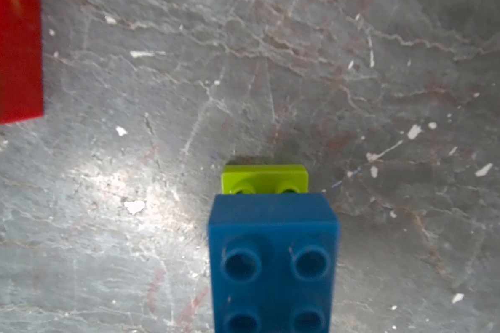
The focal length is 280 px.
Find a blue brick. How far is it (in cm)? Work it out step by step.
Position in the image: (273, 236)
Edges: (213, 312), (330, 309)
Size in the image = √((330 - 213)² + (312 - 309)²) = 117 px
Real size ≈ 3.0 cm
Depth = focal length × real size / size in the image = 280 × 3.0 / 117 = 7.2 cm
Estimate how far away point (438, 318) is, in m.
0.14
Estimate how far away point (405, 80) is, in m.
0.10
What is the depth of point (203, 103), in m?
0.10
